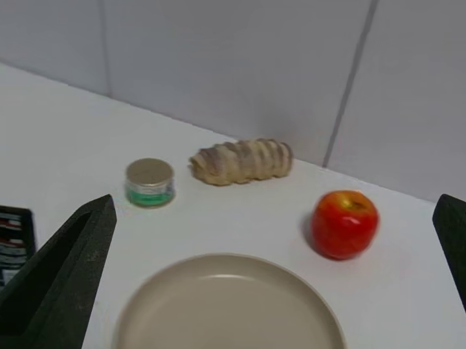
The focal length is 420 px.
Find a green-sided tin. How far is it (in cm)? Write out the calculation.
Location: (148, 185)
Endpoints: (125, 182), (173, 182)
Size in pixels = 173 - 125 = 48 px
Physical size: about 6.0 cm
Distance = focal length * physical size / size in pixels = 420 * 6.0 / 48 = 52.5 cm
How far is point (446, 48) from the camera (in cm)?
50.9
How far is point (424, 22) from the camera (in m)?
0.502
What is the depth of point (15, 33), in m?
0.770
